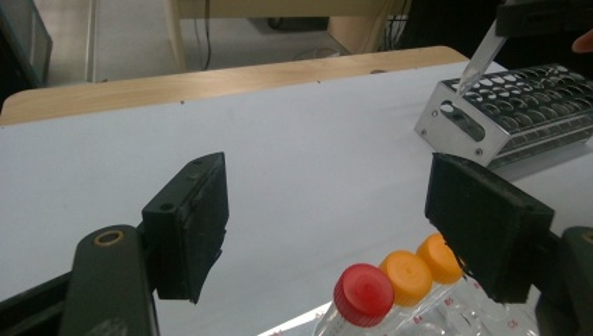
Mirror this picture across its horizontal midline: is the orange cap at (406, 270) now left or right of centre? right
If you stood in front of the camera, facing it, which way, left or right, would you turn your head to look straight at the orange cap at (406, 270)? left
